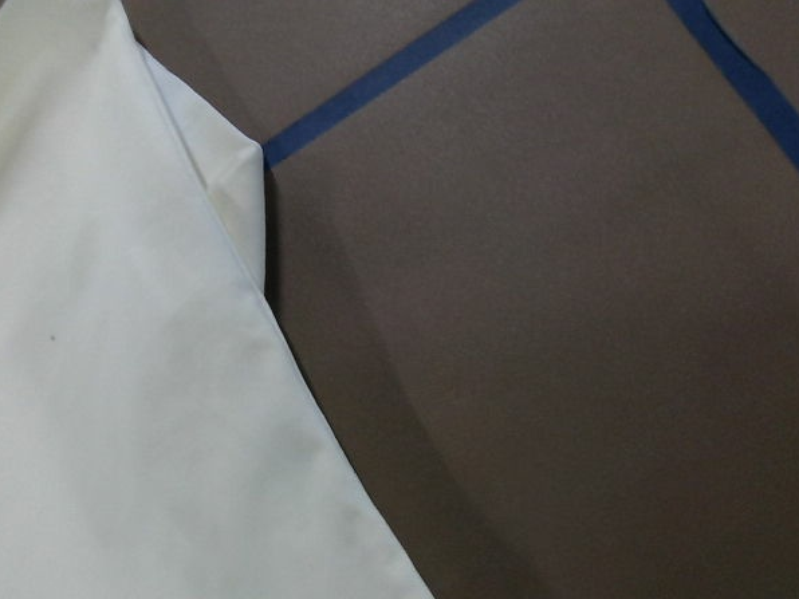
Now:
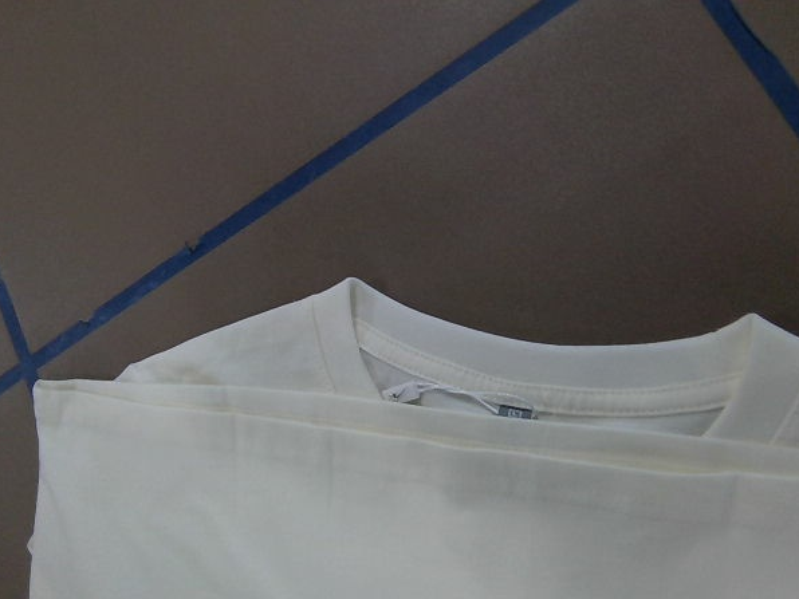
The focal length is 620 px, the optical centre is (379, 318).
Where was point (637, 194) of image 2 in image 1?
[601, 246]
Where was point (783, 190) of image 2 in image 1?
[785, 240]
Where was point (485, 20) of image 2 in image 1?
[401, 26]
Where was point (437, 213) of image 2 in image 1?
[346, 270]
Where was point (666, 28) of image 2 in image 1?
[627, 37]
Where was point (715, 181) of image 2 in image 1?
[699, 228]
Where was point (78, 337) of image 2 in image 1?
out of view
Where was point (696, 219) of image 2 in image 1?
[678, 277]
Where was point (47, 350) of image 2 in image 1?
out of view
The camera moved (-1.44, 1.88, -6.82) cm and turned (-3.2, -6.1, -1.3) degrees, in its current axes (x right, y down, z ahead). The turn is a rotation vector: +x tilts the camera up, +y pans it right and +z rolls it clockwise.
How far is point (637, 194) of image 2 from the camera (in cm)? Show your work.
In image 1: (601, 246)
Lens distortion: small
With the camera's turn undone = (601, 246) rotated by (3.2, 6.1, 1.3) degrees = (683, 213)
Parallax in x = 683 - 637 = 46 px
Pixels from centre = 683 - 379 = 304 px
Depth = (focal length * move right - pixels from centre * move ahead) / parallax = (620 * (-1.44) - 304 * (-6.82)) / 46 = (-892.8 - (-2073.28)) / 46 = 1180.48 / 46 = 25.7 cm
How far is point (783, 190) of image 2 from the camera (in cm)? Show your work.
In image 1: (785, 240)
Lens distortion: small
With the camera's turn undone = (785, 240) rotated by (3.2, 6.1, 1.3) degrees = (893, 208)
Parallax in x = 893 - 783 = 110 px
Pixels from centre = 893 - 379 = 514 px
Depth = (focal length * move right - pixels from centre * move ahead) / parallax = (620 * (-1.44) - 514 * (-6.82)) / 110 = (-892.8 - (-3505.48)) / 110 = 2612.68 / 110 = 23.8 cm
